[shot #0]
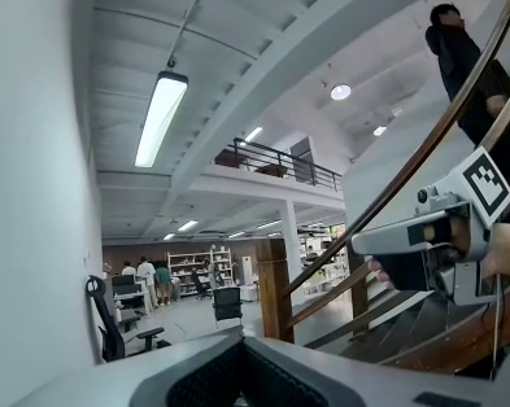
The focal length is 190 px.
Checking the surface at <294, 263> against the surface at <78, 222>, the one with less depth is the surface at <78, 222>.
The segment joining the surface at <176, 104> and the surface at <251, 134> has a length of 3.9 meters.
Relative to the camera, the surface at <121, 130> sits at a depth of 1.8 meters.
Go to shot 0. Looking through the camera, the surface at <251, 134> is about 5.0 meters away.
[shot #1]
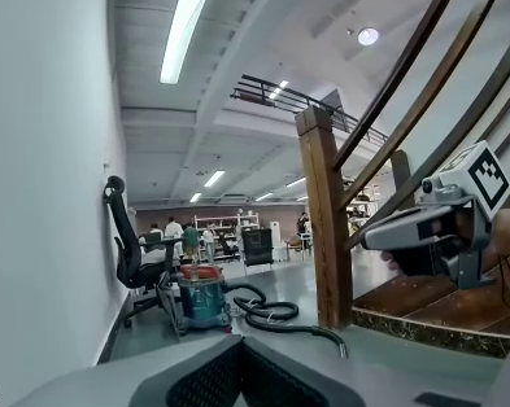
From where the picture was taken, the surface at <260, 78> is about 4.3 meters away.
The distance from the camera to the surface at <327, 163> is 1.1 meters.
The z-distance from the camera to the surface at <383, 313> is 0.9 meters.
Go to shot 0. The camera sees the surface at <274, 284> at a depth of 1.2 meters.
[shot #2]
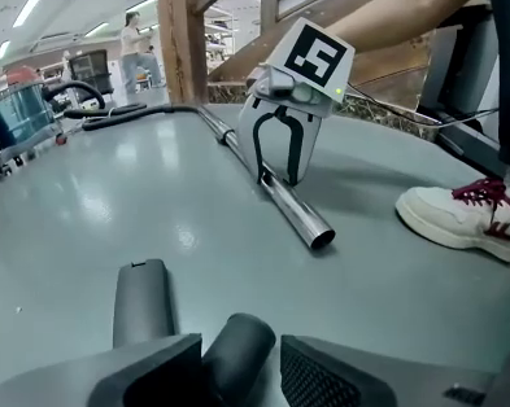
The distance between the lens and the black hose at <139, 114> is 0.9 meters.
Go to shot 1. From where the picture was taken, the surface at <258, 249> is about 3.3 meters away.
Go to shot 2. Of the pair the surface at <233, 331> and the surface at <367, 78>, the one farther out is the surface at <367, 78>.
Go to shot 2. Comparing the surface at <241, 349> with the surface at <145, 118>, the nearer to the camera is the surface at <241, 349>.
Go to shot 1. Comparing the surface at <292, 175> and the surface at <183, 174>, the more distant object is the surface at <292, 175>.
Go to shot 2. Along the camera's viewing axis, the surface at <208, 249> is 0.2 meters out.
